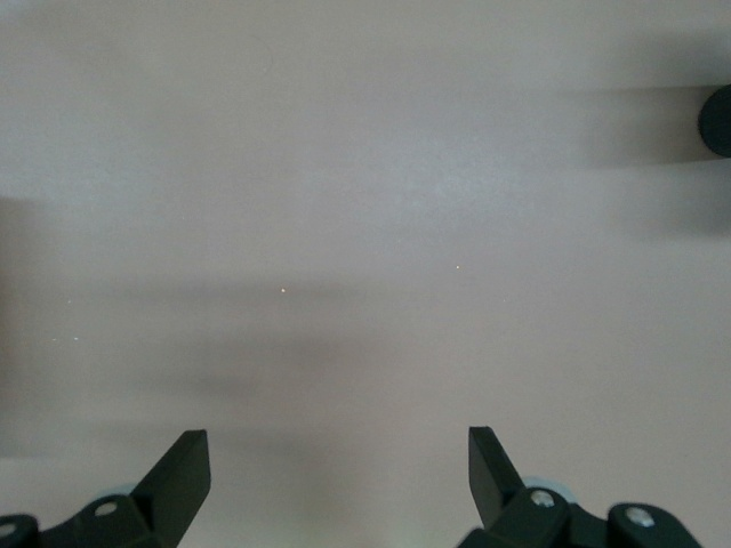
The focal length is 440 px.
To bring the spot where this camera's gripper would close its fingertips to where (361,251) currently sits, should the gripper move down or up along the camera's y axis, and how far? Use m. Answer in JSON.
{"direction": "up", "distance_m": 0.093}

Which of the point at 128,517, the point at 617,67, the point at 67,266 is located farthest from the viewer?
the point at 67,266

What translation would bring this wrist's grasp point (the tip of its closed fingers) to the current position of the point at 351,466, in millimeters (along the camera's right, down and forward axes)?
(-15, 225, 494)

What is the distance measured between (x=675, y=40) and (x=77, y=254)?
0.866m

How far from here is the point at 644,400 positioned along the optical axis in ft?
2.078

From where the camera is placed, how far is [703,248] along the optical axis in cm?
60.5

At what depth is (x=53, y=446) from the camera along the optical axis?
66.6 centimetres

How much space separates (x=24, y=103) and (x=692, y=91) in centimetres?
90.3

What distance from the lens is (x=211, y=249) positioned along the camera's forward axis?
62.3 centimetres

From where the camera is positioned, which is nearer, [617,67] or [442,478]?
[617,67]

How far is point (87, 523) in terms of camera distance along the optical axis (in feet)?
0.325

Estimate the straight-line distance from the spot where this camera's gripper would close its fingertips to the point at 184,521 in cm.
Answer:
5.7

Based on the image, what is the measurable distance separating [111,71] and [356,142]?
1.142 ft

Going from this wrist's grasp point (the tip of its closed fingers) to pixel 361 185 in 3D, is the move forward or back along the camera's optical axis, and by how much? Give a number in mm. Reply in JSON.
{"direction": "forward", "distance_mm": 443}

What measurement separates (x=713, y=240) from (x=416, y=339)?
1.415ft

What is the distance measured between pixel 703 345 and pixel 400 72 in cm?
57.1

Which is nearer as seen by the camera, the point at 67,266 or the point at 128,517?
the point at 128,517

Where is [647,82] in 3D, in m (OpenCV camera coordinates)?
(0.369, -0.256, 0.580)

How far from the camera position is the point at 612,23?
0.572 metres

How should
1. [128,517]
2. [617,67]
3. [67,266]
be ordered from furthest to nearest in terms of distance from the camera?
[67,266]
[617,67]
[128,517]

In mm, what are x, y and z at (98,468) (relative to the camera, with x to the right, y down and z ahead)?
(-412, 295, 669)

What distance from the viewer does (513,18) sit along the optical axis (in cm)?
57.5

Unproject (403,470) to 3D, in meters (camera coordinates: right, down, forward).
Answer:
(0.053, 0.291, 0.656)

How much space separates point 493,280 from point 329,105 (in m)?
0.329

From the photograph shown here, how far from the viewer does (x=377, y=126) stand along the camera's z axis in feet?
1.957

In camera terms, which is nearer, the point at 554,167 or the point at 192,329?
the point at 554,167

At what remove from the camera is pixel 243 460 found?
0.660 m
